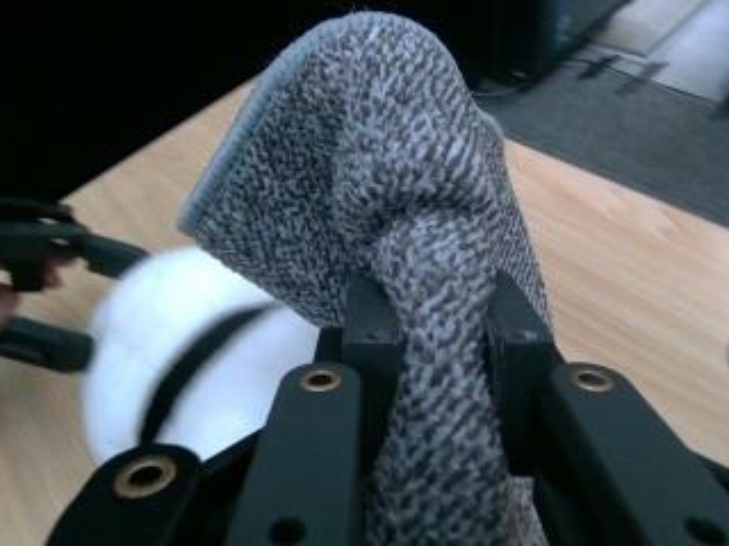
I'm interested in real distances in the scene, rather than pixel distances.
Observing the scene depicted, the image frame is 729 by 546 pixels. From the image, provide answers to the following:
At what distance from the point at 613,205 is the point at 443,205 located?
321 mm

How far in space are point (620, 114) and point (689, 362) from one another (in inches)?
52.81

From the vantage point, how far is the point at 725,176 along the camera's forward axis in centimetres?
117.8

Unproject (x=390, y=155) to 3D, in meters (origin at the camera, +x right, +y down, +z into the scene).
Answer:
(0.005, -0.021, 0.086)

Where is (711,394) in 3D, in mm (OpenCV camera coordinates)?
(192, 67, 263)

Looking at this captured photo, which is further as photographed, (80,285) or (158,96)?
(158,96)

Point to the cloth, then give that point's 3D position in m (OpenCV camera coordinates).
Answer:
(361, 149), at (-0.001, -0.022, 0.089)

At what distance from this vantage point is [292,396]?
6.9cm

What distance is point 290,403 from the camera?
6.8cm

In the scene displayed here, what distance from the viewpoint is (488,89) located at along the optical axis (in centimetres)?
157.7

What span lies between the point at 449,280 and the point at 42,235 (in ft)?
0.935

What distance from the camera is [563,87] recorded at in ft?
4.963

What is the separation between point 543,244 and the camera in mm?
349

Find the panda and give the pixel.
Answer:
(178,353)

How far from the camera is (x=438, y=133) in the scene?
8.7cm

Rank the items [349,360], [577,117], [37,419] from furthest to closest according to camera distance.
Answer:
[577,117], [37,419], [349,360]

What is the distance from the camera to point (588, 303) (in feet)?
1.027

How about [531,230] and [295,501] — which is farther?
[531,230]

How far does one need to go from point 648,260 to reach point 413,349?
0.305m
